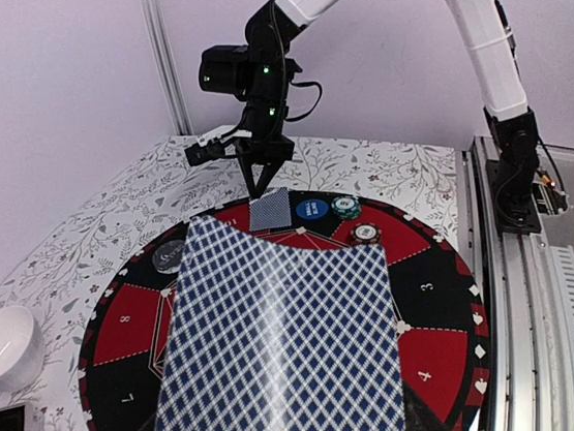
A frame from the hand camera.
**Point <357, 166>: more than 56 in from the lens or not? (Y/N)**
N

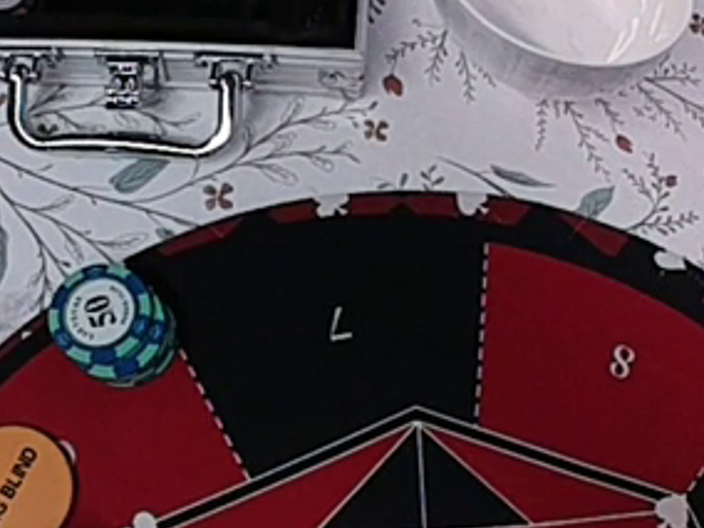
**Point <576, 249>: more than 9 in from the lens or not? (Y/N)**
Y

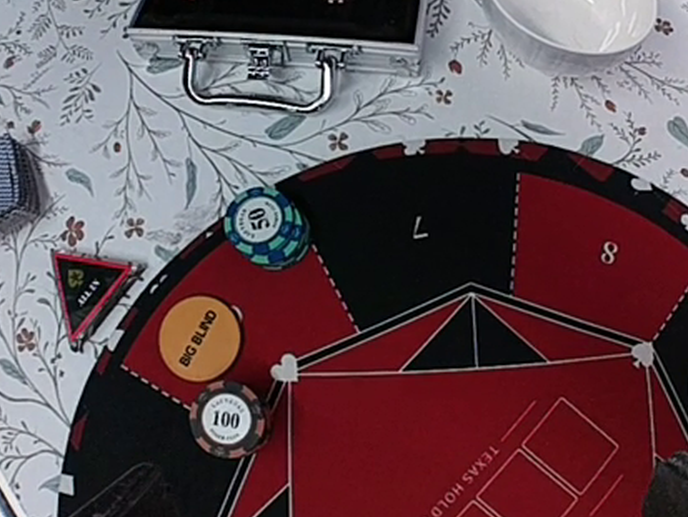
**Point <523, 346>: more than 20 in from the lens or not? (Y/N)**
N

